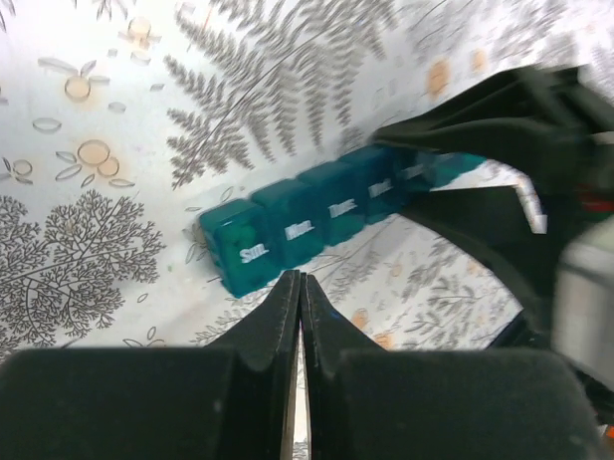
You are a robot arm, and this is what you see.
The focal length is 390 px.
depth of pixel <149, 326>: 184 mm
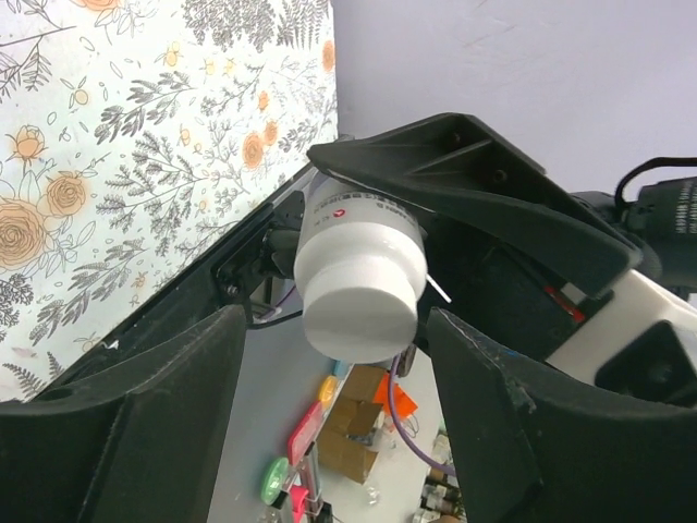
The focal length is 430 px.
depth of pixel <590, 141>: 576 mm
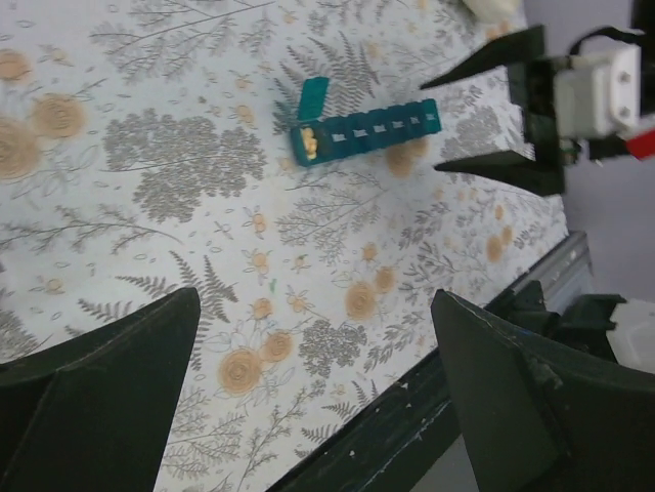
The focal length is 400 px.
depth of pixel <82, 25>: 282 mm
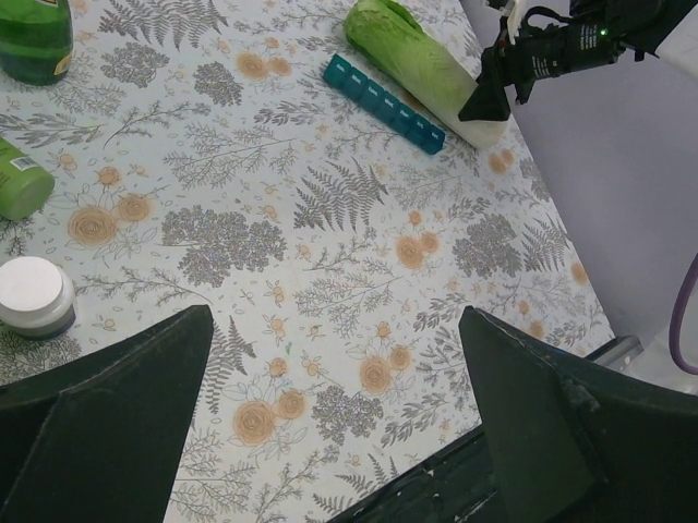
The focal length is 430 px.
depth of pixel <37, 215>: 375 mm
